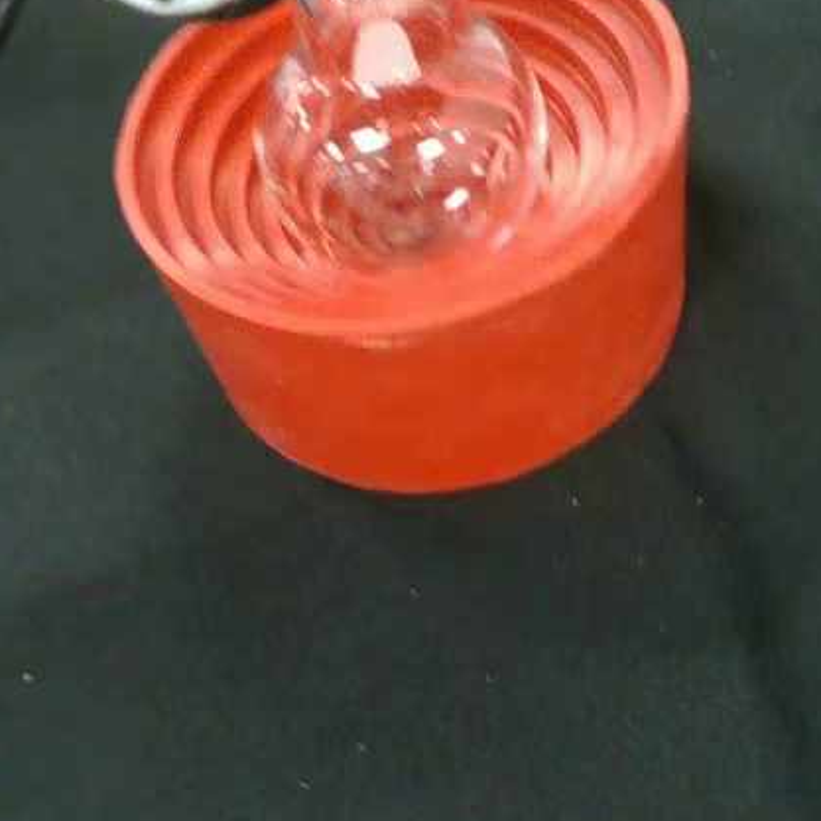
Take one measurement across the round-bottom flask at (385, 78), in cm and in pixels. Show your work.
Real span ≈ 4.1 cm
Edges: (265, 120), (503, 37)
Apparent span = √((503 - 265)² + (120 - 37)²) = 252 px
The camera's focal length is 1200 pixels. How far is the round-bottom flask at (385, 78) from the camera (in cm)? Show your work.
Depth = focal length · real span / apparent span = 1200 · 4.1 / 252 = 19.5 cm
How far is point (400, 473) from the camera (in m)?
0.205
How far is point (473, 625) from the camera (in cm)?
19.4
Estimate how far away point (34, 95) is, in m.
0.296
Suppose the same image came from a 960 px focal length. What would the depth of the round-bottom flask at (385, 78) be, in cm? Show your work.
Depth = focal length · real span / apparent span = 960 · 4.1 / 252 = 15.6 cm
